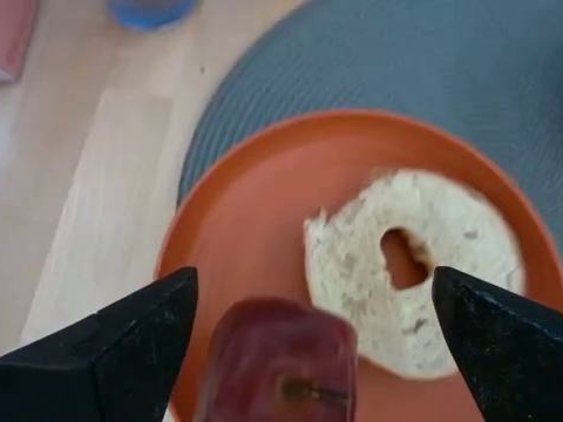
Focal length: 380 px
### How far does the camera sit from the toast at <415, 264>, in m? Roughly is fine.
0.20

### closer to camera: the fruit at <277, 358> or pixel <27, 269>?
fruit at <277, 358>

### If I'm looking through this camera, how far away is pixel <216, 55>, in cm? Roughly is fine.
25

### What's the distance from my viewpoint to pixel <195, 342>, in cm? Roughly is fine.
19

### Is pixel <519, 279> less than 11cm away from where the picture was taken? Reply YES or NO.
NO

